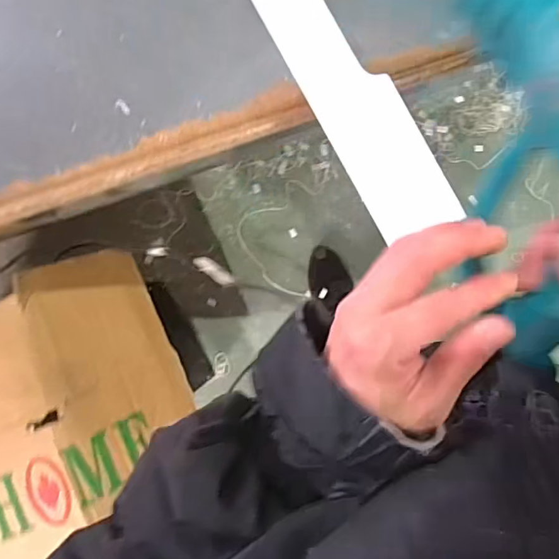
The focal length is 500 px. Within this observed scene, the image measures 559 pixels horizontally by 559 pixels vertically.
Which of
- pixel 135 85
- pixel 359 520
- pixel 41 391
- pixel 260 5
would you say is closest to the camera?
pixel 359 520

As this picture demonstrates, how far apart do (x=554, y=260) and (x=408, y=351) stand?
100 millimetres

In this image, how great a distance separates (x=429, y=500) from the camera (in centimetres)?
22.7

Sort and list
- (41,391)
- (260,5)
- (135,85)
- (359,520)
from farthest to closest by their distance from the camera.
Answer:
(41,391), (135,85), (260,5), (359,520)

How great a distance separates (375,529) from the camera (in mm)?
228

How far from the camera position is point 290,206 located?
49.97 inches

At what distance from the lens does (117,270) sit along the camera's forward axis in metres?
0.867

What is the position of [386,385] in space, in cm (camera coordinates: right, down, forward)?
(5.3, 4.9, 23.9)

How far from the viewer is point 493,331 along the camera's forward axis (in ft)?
0.769

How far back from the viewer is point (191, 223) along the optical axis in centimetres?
132.5

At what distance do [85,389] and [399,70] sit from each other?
641 mm

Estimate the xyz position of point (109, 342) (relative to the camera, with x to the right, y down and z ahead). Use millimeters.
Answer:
(-243, 86, 844)

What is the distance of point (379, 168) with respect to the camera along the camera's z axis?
46.0 centimetres

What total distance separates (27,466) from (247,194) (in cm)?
71.4

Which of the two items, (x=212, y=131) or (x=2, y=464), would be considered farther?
(x=2, y=464)

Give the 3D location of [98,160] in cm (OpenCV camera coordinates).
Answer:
(-17.4, -12.6, 54.1)

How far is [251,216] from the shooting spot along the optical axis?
1.280 m

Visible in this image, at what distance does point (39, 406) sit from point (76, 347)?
89 millimetres

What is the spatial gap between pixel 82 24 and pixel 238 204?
74.9 centimetres

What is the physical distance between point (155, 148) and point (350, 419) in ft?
1.247

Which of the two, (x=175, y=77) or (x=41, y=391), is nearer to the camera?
(x=175, y=77)

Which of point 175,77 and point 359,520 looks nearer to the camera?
point 359,520

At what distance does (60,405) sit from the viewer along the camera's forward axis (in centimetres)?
81.0
